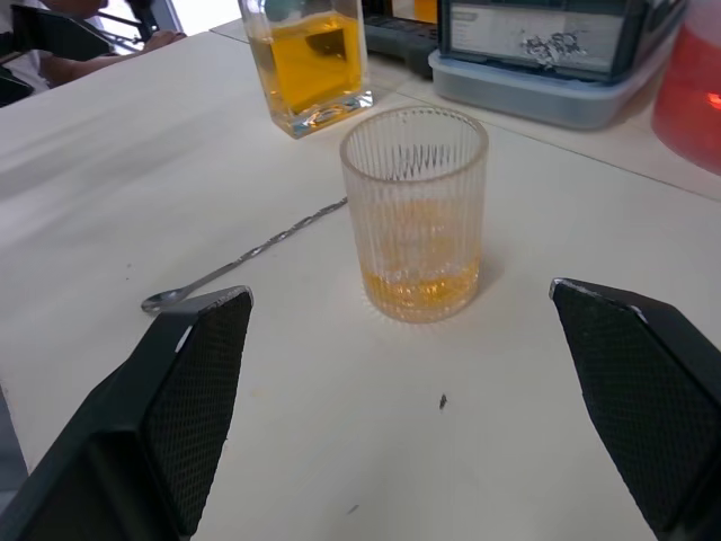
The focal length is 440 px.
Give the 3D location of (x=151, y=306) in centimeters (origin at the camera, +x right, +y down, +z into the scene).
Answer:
(-13.0, 2.5, 27.2)

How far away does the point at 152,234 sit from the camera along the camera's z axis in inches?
12.81

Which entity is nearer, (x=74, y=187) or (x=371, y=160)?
(x=371, y=160)

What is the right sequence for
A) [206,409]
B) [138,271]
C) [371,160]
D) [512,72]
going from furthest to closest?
[512,72]
[138,271]
[371,160]
[206,409]

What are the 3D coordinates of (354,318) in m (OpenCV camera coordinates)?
(-0.004, 0.030, 0.252)

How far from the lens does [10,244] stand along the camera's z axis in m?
0.336

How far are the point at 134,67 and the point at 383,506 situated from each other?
633 millimetres

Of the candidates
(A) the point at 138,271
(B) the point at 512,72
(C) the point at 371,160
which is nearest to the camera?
(C) the point at 371,160

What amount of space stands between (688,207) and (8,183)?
554 mm

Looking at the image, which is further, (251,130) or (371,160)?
(251,130)

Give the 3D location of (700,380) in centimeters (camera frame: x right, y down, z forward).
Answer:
(4.8, 1.6, 6.1)

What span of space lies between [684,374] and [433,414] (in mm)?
152

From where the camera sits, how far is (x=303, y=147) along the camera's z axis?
1.299 ft

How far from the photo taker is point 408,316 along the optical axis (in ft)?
0.791

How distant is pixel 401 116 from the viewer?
22.5 centimetres

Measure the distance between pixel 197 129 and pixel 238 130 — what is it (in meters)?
0.045

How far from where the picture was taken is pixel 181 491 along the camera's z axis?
0.215 ft

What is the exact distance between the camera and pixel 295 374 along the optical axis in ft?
0.751

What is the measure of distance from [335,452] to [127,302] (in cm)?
16.9

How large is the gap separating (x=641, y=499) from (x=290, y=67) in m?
0.376

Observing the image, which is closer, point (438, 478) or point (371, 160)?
point (438, 478)

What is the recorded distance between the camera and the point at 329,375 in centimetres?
22.6

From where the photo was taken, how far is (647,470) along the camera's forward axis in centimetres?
7.2
